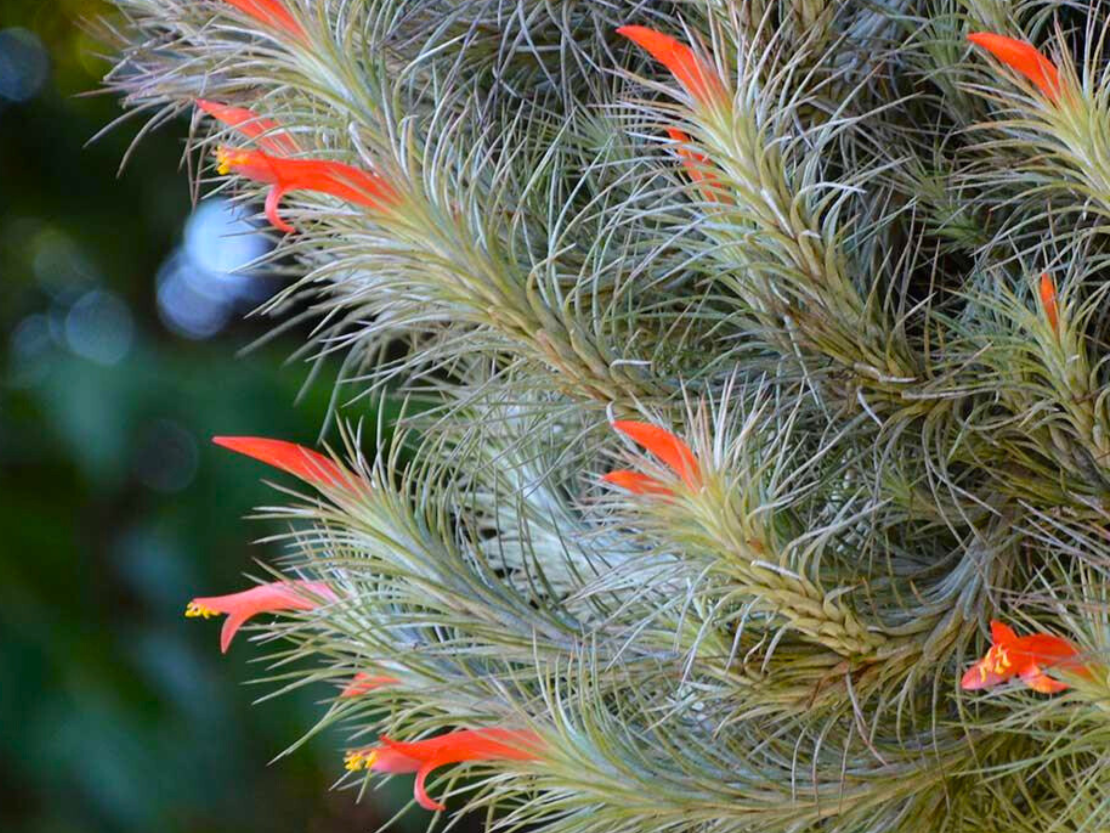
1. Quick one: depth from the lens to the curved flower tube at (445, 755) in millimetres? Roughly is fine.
355 mm
